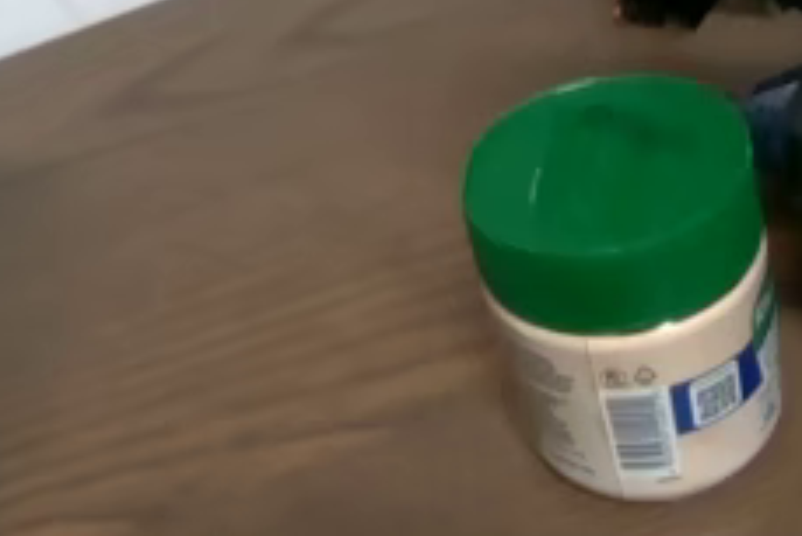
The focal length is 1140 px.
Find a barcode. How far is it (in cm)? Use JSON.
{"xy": [642, 432], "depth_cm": 26.0}
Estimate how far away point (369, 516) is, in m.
0.299
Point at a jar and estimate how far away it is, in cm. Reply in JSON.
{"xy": [618, 239], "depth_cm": 23.6}
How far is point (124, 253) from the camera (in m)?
0.427
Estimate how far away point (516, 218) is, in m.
0.249
